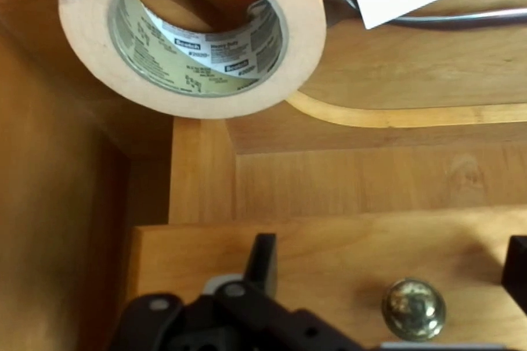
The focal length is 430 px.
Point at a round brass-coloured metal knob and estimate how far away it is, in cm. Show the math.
Location: (414, 310)
Edges: (381, 305), (445, 315)
Span in pixels = sqrt((445 - 381)^2 + (315 - 305)^2) = 65 px
Physical span ≈ 2.3 cm
Depth = focal length * physical span / span in pixels = 430 * 2.3 / 65 = 15.2 cm
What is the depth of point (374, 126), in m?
0.381
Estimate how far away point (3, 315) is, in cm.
23.1
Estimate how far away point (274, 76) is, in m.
0.226
